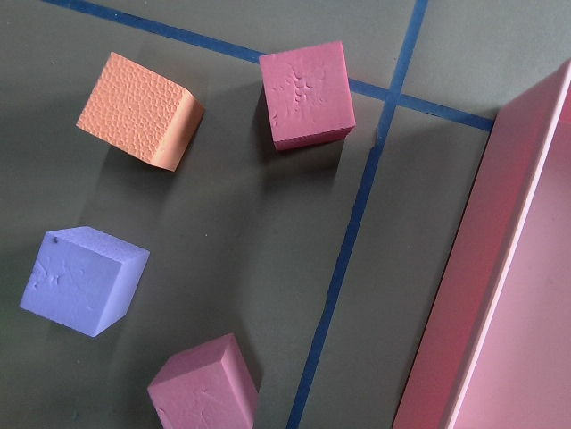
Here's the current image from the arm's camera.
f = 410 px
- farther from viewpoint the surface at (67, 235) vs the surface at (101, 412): The surface at (101, 412).
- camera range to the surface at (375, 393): 35.6 centimeters.
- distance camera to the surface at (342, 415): 35.7 centimeters.
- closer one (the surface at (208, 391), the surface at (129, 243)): The surface at (208, 391).
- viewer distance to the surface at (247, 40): 34.8 centimeters.
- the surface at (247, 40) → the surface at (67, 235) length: 21.2 centimeters.
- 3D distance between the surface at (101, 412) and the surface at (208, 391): 13.0 centimeters.
